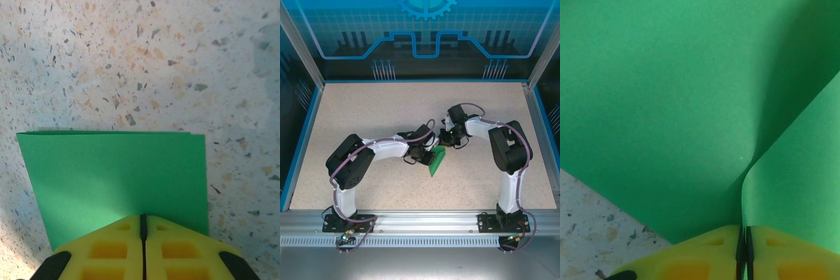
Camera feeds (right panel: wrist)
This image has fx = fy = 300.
Prompt: As seen by the hand camera, should the hand move up or down to line up on the green paper at pixel [648, 82]? Answer in a sentence.
Response: In this camera frame, the fingers aim at the green paper at pixel [648, 82] once they move up.

Prompt: is the gripper right of the green paper at pixel [648, 82]
Yes or no?
Response: yes

Prompt: What's the depth to the green paper at pixel [648, 82]? Answer in a sentence.
Response: Judging by eye, the green paper at pixel [648, 82] is 3.3 inches from the camera.

